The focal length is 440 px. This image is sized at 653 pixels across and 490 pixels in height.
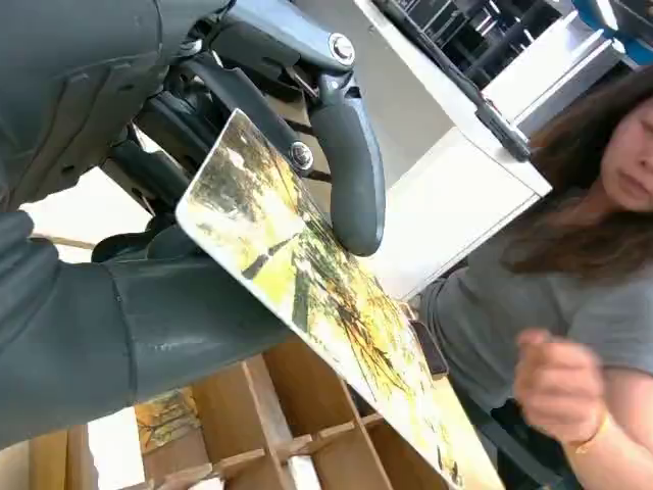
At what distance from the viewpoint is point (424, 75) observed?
1.311 ft

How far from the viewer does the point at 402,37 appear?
17.41 inches

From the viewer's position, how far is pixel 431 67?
41.5cm

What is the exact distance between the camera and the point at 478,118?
0.402m
